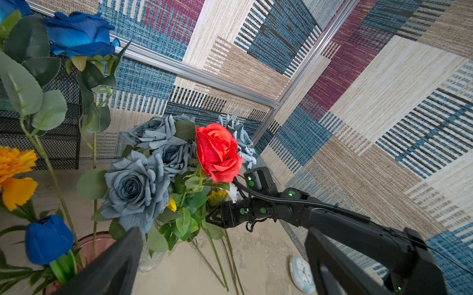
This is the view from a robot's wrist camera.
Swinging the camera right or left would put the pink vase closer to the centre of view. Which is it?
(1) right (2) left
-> (2) left
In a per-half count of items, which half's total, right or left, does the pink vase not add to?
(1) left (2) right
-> (2) right
